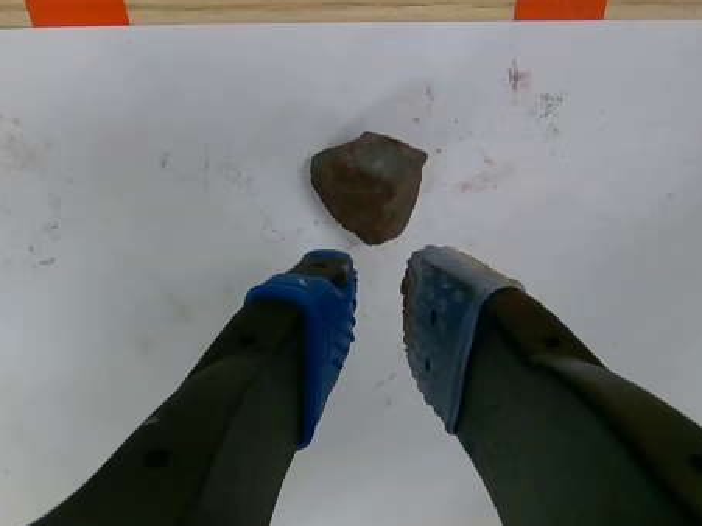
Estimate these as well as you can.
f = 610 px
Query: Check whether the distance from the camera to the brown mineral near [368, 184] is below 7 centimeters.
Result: No
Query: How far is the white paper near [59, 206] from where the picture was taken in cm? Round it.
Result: 14
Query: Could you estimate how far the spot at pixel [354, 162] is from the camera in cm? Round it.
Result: 13
